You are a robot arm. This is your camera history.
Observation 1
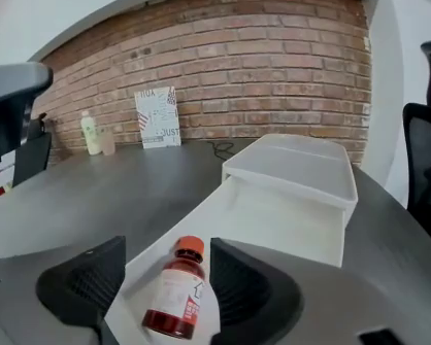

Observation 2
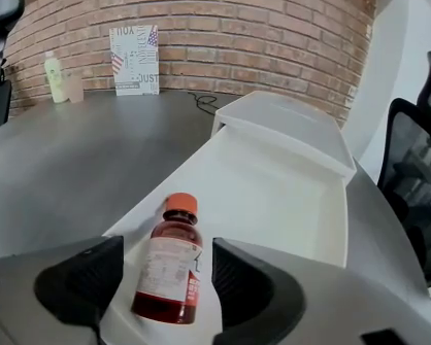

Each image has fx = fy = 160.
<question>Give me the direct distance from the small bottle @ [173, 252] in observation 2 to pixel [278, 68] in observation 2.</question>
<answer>The real-world distance between the small bottle @ [173, 252] in observation 2 and pixel [278, 68] in observation 2 is approximately 0.745 m.</answer>
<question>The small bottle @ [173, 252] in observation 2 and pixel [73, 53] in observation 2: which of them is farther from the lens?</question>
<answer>Of the small bottle @ [173, 252] in observation 2 and pixel [73, 53] in observation 2, the more distant from the viewpoint is pixel [73, 53] in observation 2.</answer>
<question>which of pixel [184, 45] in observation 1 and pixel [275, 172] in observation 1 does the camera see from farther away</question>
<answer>Ranking pixel [184, 45] in observation 1 and pixel [275, 172] in observation 1 by depth, the farther comes out as pixel [184, 45] in observation 1.</answer>
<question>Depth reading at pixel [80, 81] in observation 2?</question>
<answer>Seen from the camera, pixel [80, 81] in observation 2 lies at a depth of 0.409 m.</answer>
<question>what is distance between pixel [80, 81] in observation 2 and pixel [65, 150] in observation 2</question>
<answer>The segment joining pixel [80, 81] in observation 2 and pixel [65, 150] in observation 2 has a length of 0.432 m.</answer>
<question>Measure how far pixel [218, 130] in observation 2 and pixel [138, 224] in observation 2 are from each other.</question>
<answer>The direct distance between pixel [218, 130] in observation 2 and pixel [138, 224] in observation 2 works out to 0.169 m.</answer>
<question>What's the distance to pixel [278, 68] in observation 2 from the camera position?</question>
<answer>From the lens, pixel [278, 68] in observation 2 is about 0.583 m away.</answer>
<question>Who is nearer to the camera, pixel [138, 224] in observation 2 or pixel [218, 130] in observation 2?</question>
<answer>Between pixel [138, 224] in observation 2 and pixel [218, 130] in observation 2, the lens is nearest to pixel [138, 224] in observation 2.</answer>
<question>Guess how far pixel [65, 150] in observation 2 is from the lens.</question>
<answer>The camera is separated from pixel [65, 150] in observation 2 by 0.224 m.</answer>
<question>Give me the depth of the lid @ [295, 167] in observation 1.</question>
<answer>The distance between the lens and the lid @ [295, 167] in observation 1 is 0.249 m.</answer>
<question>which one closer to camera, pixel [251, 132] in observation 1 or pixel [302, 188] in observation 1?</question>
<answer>Of pixel [251, 132] in observation 1 and pixel [302, 188] in observation 1, the camera is closer to pixel [302, 188] in observation 1.</answer>
